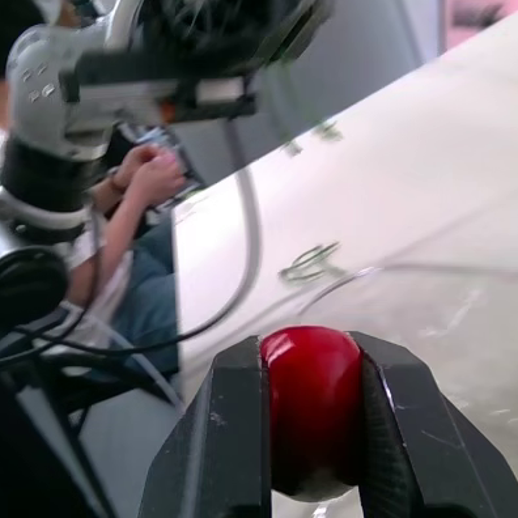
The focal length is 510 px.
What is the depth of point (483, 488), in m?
0.061
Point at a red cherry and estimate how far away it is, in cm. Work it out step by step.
Location: (313, 361)
Edge pixels: (311, 327), (311, 500)
Size in the image = 500 - 327 = 173 px
Actual size ~ 2.9 cm
Depth = focal length * actual size / size in the image = 510 * 2.9 / 173 = 8.5 cm
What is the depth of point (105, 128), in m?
0.316
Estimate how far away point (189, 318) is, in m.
0.456
